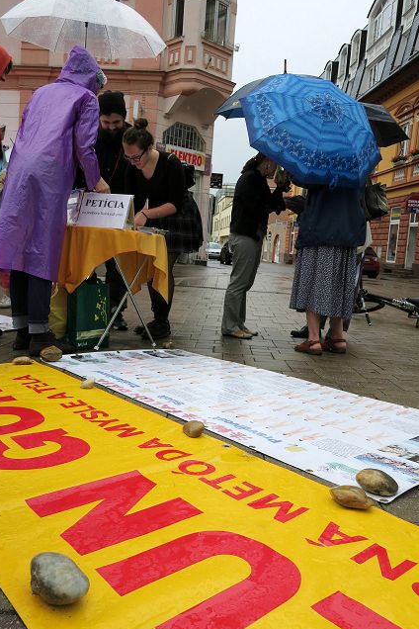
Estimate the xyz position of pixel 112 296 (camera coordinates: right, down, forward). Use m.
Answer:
(-0.90, -0.17, 4.96)

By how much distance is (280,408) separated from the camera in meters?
2.80

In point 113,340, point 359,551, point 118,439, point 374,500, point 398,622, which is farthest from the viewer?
point 113,340

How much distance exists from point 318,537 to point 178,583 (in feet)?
1.51

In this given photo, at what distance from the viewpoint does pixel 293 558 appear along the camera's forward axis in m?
1.40

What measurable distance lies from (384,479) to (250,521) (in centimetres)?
57

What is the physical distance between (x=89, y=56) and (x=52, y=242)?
1.37m

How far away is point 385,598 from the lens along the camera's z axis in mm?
1266

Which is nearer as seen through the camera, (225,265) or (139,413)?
(139,413)

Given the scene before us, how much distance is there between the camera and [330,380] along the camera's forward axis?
146 inches

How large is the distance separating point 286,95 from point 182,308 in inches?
149

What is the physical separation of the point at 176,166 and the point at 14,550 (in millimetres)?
3596

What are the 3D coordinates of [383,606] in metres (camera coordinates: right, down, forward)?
(0.39, 0.65, 1.23)

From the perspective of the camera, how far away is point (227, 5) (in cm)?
1801

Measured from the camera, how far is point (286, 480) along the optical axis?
74.7 inches

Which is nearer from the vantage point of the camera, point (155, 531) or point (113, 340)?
point (155, 531)

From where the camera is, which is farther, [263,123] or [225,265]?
[225,265]

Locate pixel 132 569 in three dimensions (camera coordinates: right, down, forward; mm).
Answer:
(-182, 604, 1295)

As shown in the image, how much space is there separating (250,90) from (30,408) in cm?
317

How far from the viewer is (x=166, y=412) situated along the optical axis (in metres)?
2.59

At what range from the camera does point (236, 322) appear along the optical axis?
17.1ft

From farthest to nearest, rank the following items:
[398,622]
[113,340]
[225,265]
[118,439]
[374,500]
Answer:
1. [225,265]
2. [113,340]
3. [118,439]
4. [374,500]
5. [398,622]

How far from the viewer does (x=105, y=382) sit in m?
3.05
